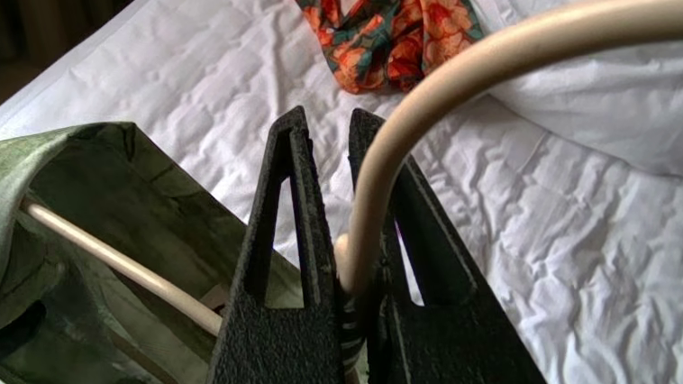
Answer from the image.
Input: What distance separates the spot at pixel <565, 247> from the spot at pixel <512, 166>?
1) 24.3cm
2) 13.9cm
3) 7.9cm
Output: 2)
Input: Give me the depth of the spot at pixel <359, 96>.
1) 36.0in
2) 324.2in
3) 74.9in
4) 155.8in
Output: 1)
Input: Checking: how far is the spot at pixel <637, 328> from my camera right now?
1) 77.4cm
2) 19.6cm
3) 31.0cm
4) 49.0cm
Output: 1)
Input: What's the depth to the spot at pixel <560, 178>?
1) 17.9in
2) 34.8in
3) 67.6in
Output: 2)
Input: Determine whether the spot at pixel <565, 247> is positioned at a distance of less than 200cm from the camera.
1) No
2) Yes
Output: 2)
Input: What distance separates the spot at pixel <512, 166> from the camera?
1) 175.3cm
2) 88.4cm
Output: 2)
